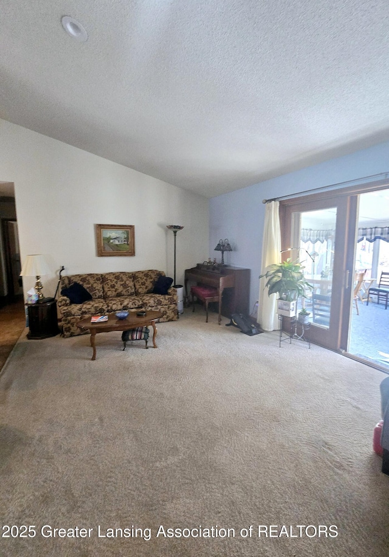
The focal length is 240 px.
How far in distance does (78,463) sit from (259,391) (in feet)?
5.13

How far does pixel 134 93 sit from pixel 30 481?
3281mm

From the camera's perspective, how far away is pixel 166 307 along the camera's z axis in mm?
4492

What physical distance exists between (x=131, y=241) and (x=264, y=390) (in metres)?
3.75

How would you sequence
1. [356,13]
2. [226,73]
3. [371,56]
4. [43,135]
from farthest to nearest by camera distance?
1. [43,135]
2. [226,73]
3. [371,56]
4. [356,13]

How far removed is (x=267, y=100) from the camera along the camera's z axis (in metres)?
2.18

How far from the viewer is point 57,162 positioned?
425cm

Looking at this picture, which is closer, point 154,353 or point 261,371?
point 261,371

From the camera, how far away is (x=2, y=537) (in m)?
1.19

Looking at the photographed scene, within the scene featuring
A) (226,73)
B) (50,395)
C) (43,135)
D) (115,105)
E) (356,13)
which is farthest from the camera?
(43,135)

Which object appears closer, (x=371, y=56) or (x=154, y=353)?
(x=371, y=56)

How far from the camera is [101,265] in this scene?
4.79 metres

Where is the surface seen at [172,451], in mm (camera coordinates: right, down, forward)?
(-147, 1180, 1668)

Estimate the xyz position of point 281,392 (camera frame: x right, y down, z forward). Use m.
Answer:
(0.82, 1.08, 2.31)

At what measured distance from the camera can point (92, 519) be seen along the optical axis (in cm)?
126

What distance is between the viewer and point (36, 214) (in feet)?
13.7

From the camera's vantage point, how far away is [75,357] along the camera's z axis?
3074 millimetres

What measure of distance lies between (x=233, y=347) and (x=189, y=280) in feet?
8.41

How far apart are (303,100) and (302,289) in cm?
213

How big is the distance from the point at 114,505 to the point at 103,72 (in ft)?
10.9

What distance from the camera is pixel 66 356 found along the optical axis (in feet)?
10.3

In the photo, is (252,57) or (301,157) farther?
(301,157)

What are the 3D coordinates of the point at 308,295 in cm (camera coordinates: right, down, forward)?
(170, 26, 365)
